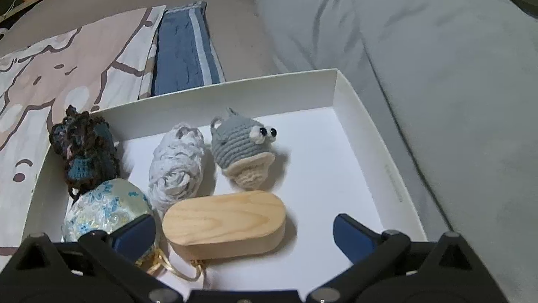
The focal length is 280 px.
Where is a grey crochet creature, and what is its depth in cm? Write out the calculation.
Position in the image: (241, 146)
Opposite edges: (211, 137), (271, 165)
Span in the image = sqrt((271 - 211)**2 + (165 - 137)**2) = 66 px
True span ~ 5.4 cm
Depth = focal length * true span / span in the image = 280 * 5.4 / 66 = 22.9 cm
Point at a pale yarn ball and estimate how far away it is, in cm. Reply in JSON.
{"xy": [178, 165], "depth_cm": 21.5}
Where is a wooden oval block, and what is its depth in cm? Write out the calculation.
Position in the image: (226, 225)
Opposite edges: (164, 233), (285, 218)
Span in the image = sqrt((285 - 164)**2 + (233 - 218)**2) = 122 px
True span ~ 8.8 cm
Depth = focal length * true span / span in the image = 280 * 8.8 / 122 = 20.2 cm
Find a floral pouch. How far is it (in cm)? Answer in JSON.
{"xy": [107, 210], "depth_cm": 20.7}
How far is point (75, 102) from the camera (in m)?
0.35
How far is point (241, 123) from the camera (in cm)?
22.6
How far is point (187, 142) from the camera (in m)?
0.24
